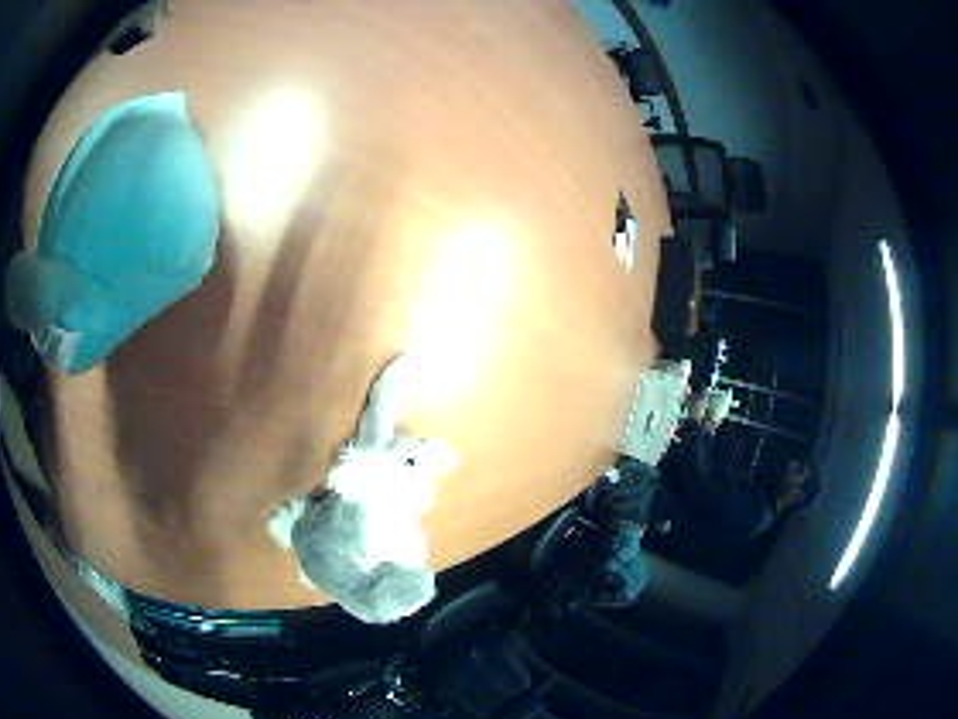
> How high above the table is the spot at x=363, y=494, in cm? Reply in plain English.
It's 5.2 centimetres up.
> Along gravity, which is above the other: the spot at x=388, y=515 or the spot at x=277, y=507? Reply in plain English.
The spot at x=388, y=515 is higher.
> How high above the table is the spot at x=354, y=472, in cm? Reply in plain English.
Its height is 4.3 centimetres.
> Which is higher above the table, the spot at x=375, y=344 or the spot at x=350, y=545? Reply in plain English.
It's the spot at x=350, y=545.
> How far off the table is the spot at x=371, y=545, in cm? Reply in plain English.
It's 7.1 centimetres up.
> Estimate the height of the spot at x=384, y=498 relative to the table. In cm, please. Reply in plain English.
It's 6.0 centimetres up.
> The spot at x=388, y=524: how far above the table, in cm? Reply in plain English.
It's 6.8 centimetres up.
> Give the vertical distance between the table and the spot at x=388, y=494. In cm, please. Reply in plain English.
It's 6.1 centimetres up.
